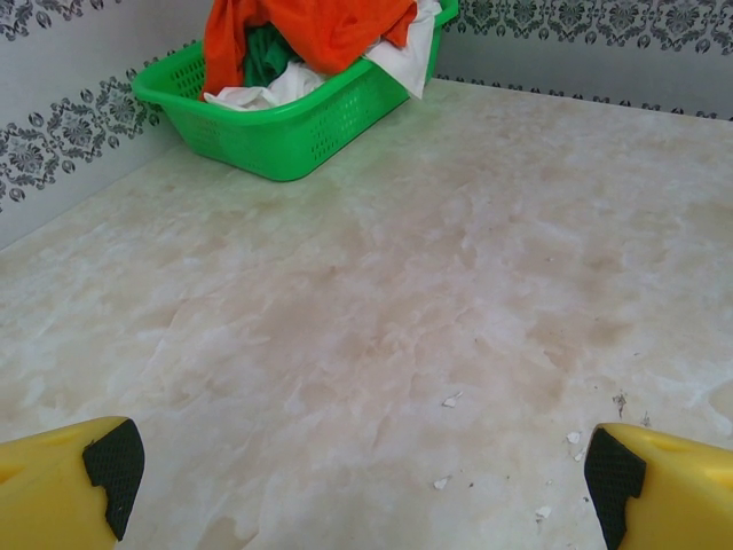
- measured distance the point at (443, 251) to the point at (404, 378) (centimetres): 12.9
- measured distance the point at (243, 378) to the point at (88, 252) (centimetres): 25.3
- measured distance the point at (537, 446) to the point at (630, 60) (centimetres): 51.8
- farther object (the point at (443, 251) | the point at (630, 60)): point at (630, 60)
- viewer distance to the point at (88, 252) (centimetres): 45.3
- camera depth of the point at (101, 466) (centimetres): 8.2
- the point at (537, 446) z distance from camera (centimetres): 25.8
